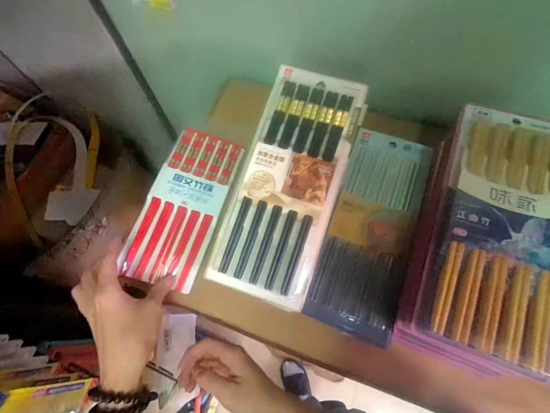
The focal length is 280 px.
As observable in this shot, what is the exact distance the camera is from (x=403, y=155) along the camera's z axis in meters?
0.407

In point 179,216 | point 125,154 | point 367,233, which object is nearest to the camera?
point 367,233

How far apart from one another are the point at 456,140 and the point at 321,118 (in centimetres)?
16.2

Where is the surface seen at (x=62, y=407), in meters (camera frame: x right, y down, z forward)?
(-0.281, 0.266, 0.368)

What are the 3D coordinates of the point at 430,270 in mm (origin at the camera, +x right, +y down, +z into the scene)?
(157, 64, 280)

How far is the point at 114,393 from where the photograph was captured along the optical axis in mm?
262

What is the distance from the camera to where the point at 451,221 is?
0.925 feet

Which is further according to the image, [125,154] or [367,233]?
[125,154]

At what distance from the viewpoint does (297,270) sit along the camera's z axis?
0.996ft

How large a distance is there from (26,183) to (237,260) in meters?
0.828

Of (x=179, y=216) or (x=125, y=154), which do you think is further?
(x=125, y=154)

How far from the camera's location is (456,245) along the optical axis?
0.274 metres

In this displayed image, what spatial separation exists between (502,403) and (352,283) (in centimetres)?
20.6

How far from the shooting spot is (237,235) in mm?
315

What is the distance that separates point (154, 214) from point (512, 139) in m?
0.450

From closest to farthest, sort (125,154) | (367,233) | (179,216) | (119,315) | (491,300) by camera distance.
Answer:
(491,300) < (119,315) < (367,233) < (179,216) < (125,154)

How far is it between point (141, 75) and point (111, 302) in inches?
21.47

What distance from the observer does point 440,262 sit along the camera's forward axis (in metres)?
0.277

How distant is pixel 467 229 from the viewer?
0.278 meters

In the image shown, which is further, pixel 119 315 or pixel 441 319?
pixel 119 315

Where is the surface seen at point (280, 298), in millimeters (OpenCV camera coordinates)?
(6, 98, 296)

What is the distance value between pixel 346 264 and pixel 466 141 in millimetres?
198

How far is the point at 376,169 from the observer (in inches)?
15.83
